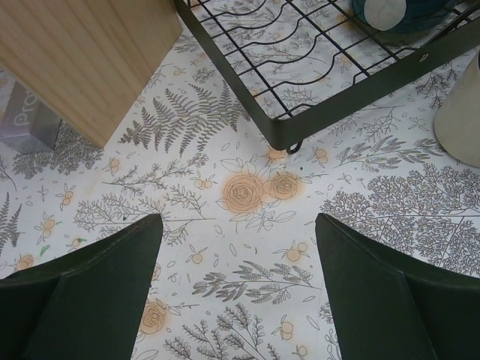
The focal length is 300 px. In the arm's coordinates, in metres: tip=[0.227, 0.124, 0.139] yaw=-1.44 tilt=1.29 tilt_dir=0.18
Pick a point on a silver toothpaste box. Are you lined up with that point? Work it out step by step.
Silver toothpaste box: at (28, 127)
Where the gripper would land if lowered straight down: (262, 262)
Gap right in the picture ≈ -0.252 m
Gap up in the picture ≈ 0.144 m
Picture right, in the arm's axes = (cos(yaw), sin(yaw)) = (cos(-1.44), sin(-1.44)) = (0.130, -0.991)
Picture up, in the arm's axes = (-sin(yaw), cos(yaw)) = (0.991, 0.130)
Move = gap right · picture right + gap up · picture up = -0.252 · (0.130, -0.991) + 0.144 · (0.991, 0.130) = (0.110, 0.268) m
New position = tip + move = (0.227, 0.124) + (0.110, 0.268) = (0.337, 0.392) m
Distance to move = √(0.110² + 0.268²) = 0.290 m
Lined up (within 0.02 m)? 0.290 ≥ 0.02, so no
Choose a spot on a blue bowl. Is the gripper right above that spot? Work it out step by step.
Blue bowl: at (409, 15)
Where the gripper would land if lowered straight down: (262, 262)
Gap right in the picture ≈ 0.157 m
Gap up in the picture ≈ 0.228 m
Picture right, in the arm's axes = (cos(yaw), sin(yaw)) = (cos(-1.44), sin(-1.44)) = (0.130, -0.991)
Picture up, in the arm's axes = (-sin(yaw), cos(yaw)) = (0.991, 0.130)
Move = gap right · picture right + gap up · picture up = 0.157 · (0.130, -0.991) + 0.228 · (0.991, 0.130) = (0.246, -0.126) m
New position = tip + move = (0.227, 0.124) + (0.246, -0.126) = (0.473, -0.002) m
Distance to move = √(0.246² + (-0.126)²) = 0.276 m
Lined up (within 0.02 m)? 0.276 ≥ 0.02, so no
